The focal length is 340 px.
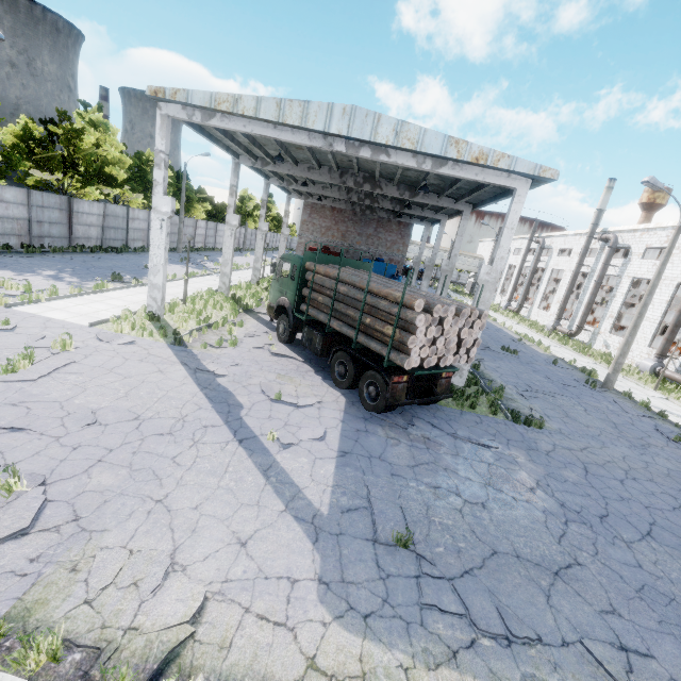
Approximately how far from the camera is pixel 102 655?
11.5 ft

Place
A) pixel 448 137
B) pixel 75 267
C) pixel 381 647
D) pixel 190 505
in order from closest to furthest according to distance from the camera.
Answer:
pixel 381 647, pixel 190 505, pixel 448 137, pixel 75 267

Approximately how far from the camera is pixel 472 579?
17.3 feet

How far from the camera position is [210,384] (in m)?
9.66

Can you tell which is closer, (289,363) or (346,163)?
(289,363)

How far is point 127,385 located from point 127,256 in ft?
77.1

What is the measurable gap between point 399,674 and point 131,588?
3.35 metres

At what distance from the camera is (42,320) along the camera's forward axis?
11547mm

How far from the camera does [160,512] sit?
5316 mm

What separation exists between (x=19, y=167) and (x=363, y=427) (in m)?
29.0

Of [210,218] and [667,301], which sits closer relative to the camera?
[667,301]

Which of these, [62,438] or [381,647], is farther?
[62,438]

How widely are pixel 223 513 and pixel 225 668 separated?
84.2 inches

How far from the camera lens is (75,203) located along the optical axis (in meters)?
24.4

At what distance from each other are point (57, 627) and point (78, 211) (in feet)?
96.3

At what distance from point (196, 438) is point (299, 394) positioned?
3.57 meters

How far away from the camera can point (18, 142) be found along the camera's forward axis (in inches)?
904

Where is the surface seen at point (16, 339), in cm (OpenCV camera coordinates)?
(-936, -2, 984)

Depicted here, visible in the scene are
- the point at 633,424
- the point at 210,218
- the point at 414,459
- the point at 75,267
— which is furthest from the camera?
the point at 210,218

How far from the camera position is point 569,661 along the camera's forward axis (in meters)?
4.44

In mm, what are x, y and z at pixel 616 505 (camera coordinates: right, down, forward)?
(6532, 3914, 8055)

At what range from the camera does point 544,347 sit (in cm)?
2542

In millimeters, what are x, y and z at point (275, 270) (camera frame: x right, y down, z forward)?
(-2727, -2904, 14188)
